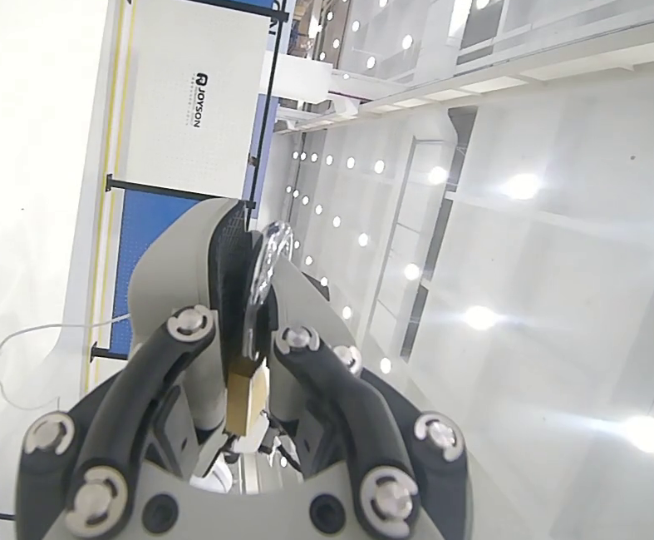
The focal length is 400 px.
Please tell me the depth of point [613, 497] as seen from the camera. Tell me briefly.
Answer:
The scene depth at point [613, 497] is 3.53 m.
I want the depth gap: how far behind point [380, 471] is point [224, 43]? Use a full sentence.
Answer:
Point [224, 43] is farther from the camera than point [380, 471] by 2.44 m.
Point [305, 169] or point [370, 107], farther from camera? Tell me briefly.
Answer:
For point [305, 169] versus point [370, 107], the deeper object is point [305, 169].
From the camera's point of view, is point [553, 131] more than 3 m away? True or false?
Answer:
true
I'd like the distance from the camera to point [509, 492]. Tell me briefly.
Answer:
From the lens, point [509, 492] is about 4.33 m away.
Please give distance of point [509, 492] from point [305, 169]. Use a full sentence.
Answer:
In the real scene, point [509, 492] and point [305, 169] are separated by 5.71 m, point to point.
